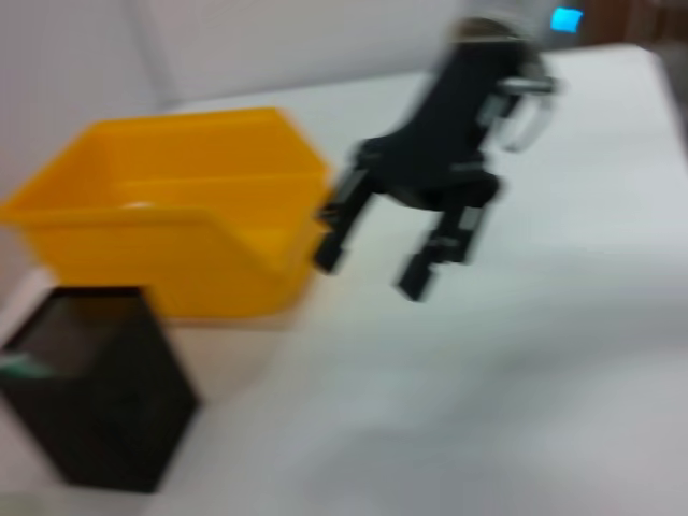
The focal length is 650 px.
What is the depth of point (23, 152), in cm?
65.6
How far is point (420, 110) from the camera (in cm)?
33.0
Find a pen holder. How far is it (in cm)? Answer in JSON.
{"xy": [98, 399], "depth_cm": 36.0}
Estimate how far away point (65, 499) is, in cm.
42.6
